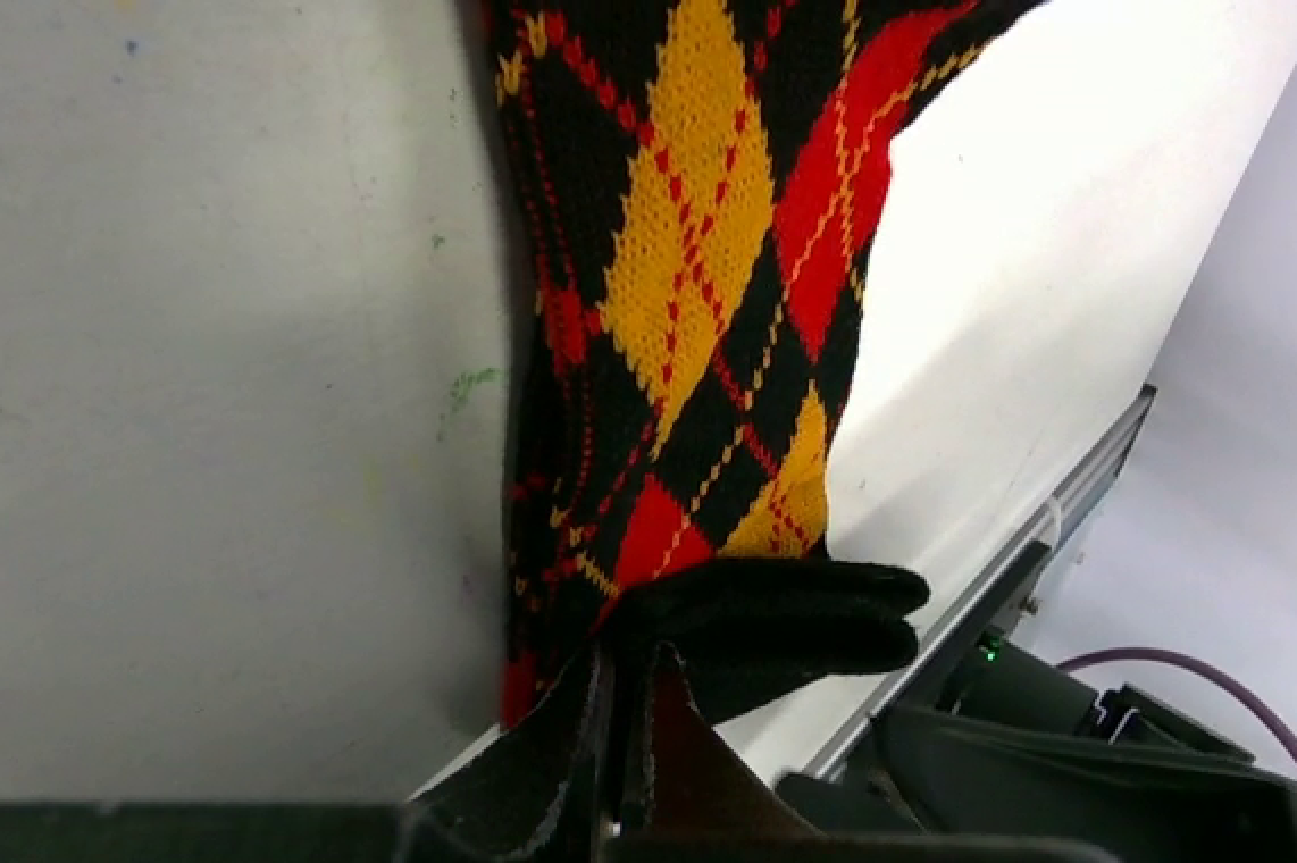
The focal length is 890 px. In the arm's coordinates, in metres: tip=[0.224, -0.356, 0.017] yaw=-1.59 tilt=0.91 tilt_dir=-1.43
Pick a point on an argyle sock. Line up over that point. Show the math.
Argyle sock: pixel (700, 141)
Spot straight below the gripper: (588, 627)
Gap right in the picture ≈ 0.013 m
Gap up in the picture ≈ 0.079 m
Picture right, in the arm's axes = (cos(yaw), sin(yaw)) = (cos(-1.59), sin(-1.59)) = (-0.019, -1.000)
Picture up, in the arm's axes = (-sin(yaw), cos(yaw)) = (1.000, -0.019)
Move = gap right × picture right + gap up × picture up = 0.013 × (-0.019, -1.000) + 0.079 × (1.000, -0.019) = (0.079, -0.015) m
Goal = tip + move = (0.224, -0.356) + (0.079, -0.015) = (0.303, -0.371) m
Length of the move = √(0.079² + (-0.015)²) = 0.080 m
Already lined up (within 0.02 m)? 0.080 ≥ 0.02, so no
